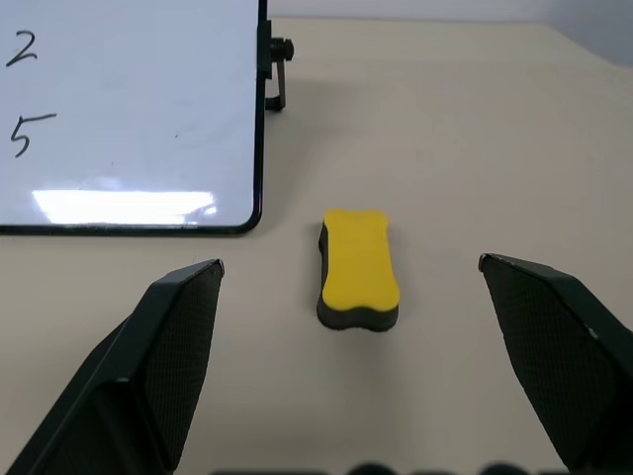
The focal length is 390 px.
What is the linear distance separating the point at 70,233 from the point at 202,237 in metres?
0.07

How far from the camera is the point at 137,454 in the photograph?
6.3 centimetres

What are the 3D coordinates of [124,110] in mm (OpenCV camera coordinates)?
(-112, -75, 232)

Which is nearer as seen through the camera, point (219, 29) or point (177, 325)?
point (177, 325)

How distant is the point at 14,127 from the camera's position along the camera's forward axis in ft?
0.73

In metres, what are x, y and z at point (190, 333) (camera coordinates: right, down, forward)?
(-0.024, 0.020, 0.078)

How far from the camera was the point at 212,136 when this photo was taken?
0.23m

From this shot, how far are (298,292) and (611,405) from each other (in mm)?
147

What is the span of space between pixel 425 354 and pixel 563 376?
10.9cm

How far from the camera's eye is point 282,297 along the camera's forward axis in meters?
0.19

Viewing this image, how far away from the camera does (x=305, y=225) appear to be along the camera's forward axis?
0.23 meters

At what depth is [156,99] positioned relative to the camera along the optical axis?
0.23 m

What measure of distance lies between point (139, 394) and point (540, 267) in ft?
0.27

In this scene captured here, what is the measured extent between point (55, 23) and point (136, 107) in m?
0.07

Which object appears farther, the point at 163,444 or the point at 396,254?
the point at 396,254

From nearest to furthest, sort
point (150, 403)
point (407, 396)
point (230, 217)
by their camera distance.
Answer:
point (150, 403), point (407, 396), point (230, 217)

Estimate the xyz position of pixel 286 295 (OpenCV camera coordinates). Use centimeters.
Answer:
(-1.2, 2.9, 19.5)

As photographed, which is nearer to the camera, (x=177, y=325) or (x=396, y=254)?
(x=177, y=325)

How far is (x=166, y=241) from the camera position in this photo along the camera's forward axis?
0.712ft

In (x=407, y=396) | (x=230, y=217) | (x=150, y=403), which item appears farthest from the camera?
(x=230, y=217)

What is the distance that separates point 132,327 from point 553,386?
7.8 centimetres

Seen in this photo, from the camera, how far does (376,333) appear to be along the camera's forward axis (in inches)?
7.20

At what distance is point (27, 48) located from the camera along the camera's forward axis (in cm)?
22.9
